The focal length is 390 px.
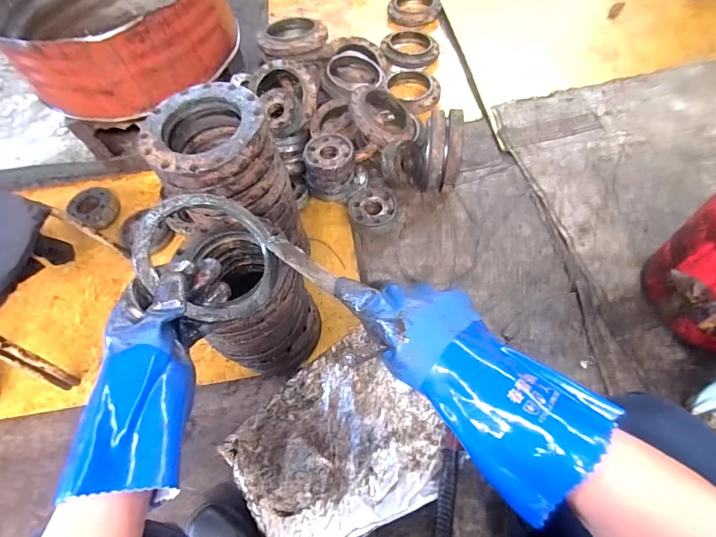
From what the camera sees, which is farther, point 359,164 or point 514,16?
point 514,16

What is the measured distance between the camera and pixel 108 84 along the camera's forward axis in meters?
0.853

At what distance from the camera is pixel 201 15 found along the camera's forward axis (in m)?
0.898

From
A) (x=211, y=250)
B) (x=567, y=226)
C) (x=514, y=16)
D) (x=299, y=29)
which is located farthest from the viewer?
(x=514, y=16)

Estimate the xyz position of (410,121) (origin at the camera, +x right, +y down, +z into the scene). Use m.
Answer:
(0.146, -0.411, 1.094)

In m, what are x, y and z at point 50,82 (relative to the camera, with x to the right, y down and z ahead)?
(-0.724, -0.439, 0.919)

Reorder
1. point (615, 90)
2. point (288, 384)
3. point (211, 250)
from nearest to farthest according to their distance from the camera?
point (211, 250), point (288, 384), point (615, 90)

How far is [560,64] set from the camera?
1426 mm

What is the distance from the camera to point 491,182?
1049mm

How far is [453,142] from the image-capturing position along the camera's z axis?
2.924 ft

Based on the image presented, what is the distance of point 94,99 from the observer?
2.957ft

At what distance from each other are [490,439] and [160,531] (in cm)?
31.8

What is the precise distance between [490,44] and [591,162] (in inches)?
32.62

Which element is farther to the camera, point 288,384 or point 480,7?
point 480,7

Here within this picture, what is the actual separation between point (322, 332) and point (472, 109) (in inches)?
32.08

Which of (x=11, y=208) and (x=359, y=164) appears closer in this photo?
(x=11, y=208)

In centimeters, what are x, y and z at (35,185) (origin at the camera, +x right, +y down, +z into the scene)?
(-92.2, -23.6, 111.5)

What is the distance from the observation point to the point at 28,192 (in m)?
1.105

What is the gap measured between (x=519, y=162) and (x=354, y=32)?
0.841 meters

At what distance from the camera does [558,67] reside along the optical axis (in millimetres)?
1415

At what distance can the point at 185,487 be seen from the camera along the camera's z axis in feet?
2.494

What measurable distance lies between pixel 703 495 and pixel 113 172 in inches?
51.46

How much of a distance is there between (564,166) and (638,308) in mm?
408
